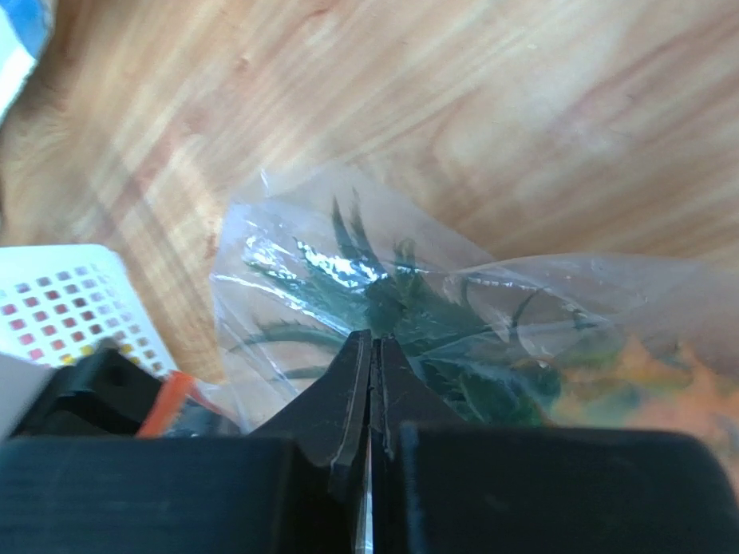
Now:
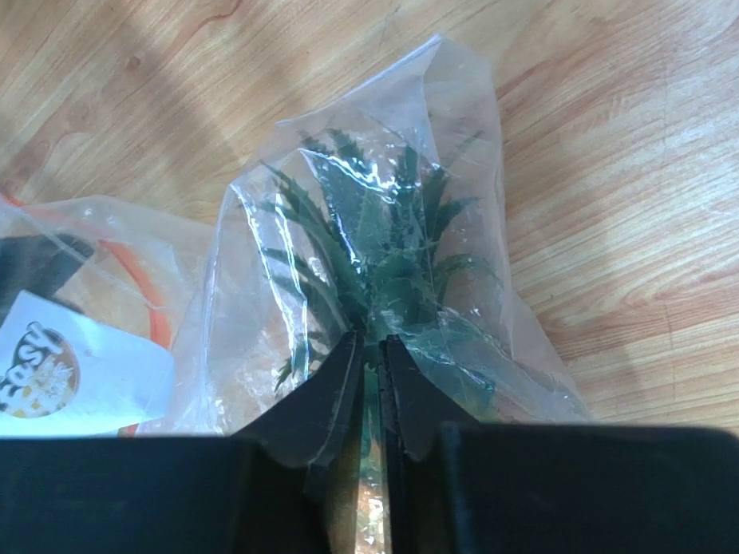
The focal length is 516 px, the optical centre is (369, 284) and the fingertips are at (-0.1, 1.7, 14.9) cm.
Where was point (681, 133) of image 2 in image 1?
out of view
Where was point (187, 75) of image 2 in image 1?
[287, 73]
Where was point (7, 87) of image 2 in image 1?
[140, 93]
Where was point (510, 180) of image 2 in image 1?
[633, 181]
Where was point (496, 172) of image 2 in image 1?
[615, 171]
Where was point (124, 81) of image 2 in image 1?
[233, 82]
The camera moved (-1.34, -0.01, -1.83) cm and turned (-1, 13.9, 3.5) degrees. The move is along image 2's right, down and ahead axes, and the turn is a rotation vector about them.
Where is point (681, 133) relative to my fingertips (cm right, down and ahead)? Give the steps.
Match in image 1: out of view, so can't triangulate
Depth by eye ~ 16.6 cm
Right of the camera = (x - centre x) * depth / focal length = (681 - 369) * 16.6 / 516 = 10.0 cm
Down from the camera = (y - centre y) * depth / focal length = (133 - 284) * 16.6 / 516 = -4.9 cm
Offset = (right, down, depth) - fingertips = (10.0, -4.9, 16.6) - (-0.1, 1.7, 14.9) = (10.1, -6.6, 1.7) cm
Between the fingers? no
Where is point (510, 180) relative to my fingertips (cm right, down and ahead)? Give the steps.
Match in image 1: (633, 181)
Lens distortion: small
Corrected for the turn = (633, 181) rotated by (1, -13.9, -3.5) degrees = (484, 170)
Shift in x = 484 - 510 = -26 px
Pixels from centre = 484 - 369 = 115 px
Depth = (focal length * move right - pixels from centre * move ahead) / shift = (516 * (-1.34) - 115 * (-1.83)) / (-26) = (-691.44 - (-210.45)) / (-26) = -480.99 / (-26) = 18.5 cm
Right of the camera = (x - centre x) * depth / focal length = (510 - 369) * 18.5 / 516 = 5.1 cm
Down from the camera = (y - centre y) * depth / focal length = (180 - 284) * 18.5 / 516 = -3.7 cm
Offset = (right, down, depth) - fingertips = (5.1, -3.7, 18.5) - (-0.1, 1.7, 14.9) = (5.2, -5.4, 3.6) cm
Between the fingers? no
